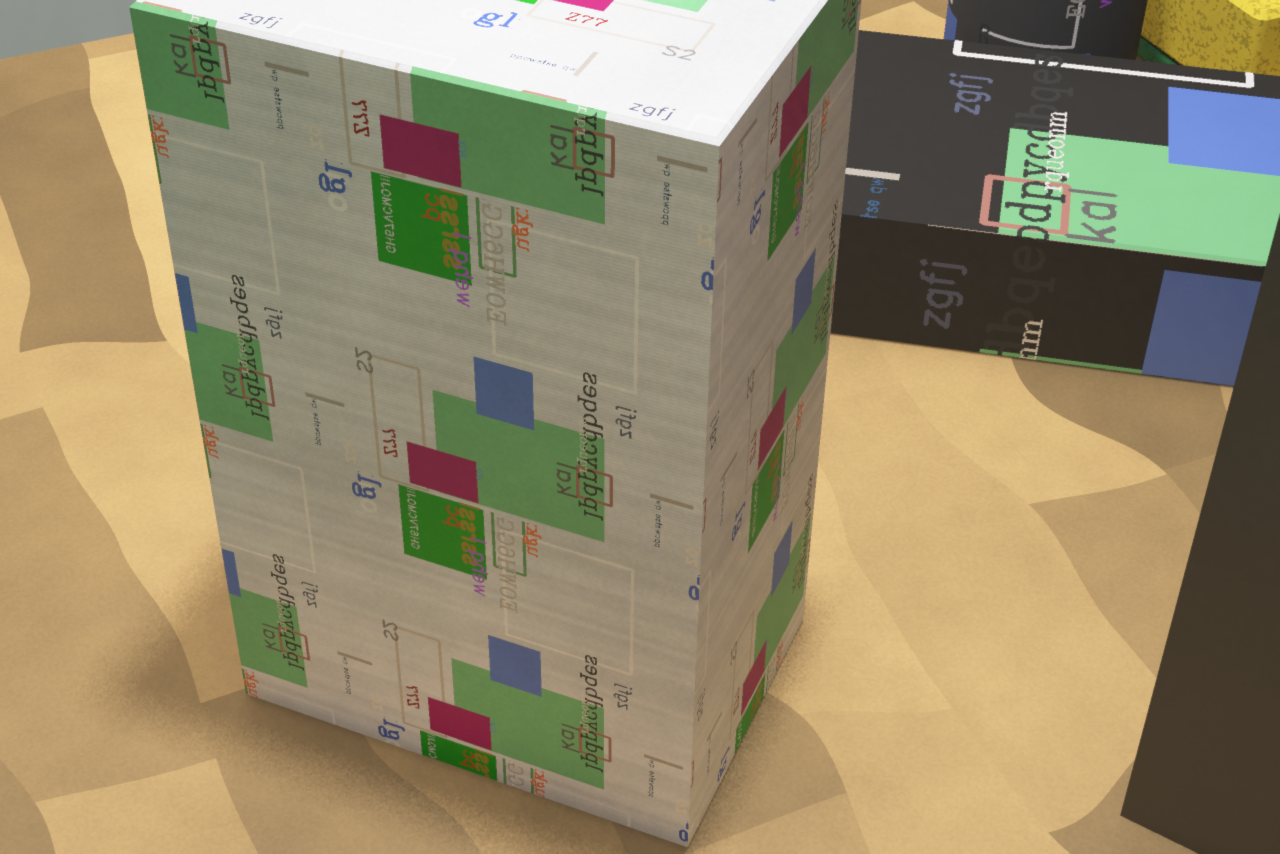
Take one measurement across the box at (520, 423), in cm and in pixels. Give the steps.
Physical size ≈ 11.4 cm
Edge pixels: (200, 423), (821, 423)
Size in pixels = 821 − 200 = 621 px
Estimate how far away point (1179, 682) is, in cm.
34.8
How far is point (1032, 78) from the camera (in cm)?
51.4
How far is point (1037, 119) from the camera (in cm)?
49.8
